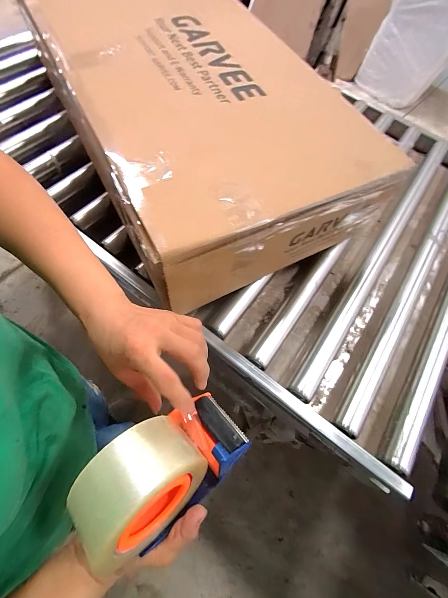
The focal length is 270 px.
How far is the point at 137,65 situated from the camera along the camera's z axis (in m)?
0.473

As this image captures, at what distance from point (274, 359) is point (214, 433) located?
0.287 metres

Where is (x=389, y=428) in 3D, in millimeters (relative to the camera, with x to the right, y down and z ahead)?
(294, 229, 470)

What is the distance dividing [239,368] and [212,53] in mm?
595

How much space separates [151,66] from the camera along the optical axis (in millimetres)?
475

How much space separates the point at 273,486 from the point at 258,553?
0.752ft

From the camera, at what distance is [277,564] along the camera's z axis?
1.015 m

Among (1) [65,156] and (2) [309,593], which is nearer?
(1) [65,156]

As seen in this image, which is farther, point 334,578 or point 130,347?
point 334,578

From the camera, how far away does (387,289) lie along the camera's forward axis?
0.635 m

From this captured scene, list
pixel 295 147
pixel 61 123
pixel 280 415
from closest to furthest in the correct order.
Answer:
pixel 295 147 → pixel 280 415 → pixel 61 123

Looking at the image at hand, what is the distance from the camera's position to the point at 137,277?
1.762ft

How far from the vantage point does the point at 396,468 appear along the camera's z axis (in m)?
0.440

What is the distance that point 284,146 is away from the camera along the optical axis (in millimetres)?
464

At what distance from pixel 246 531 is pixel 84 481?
1.144 meters

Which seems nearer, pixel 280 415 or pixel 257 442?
pixel 280 415

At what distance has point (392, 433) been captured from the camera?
0.461 metres

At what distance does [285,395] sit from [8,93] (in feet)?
3.678

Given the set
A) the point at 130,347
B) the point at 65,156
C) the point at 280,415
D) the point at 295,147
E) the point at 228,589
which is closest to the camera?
the point at 130,347

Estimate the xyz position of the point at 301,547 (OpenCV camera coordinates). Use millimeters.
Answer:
(303, 973, 1041)

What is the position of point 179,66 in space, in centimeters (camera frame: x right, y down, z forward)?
(-8.1, -42.2, 48.3)

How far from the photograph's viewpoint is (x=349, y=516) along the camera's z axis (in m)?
1.157

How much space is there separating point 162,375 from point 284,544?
1.248 meters
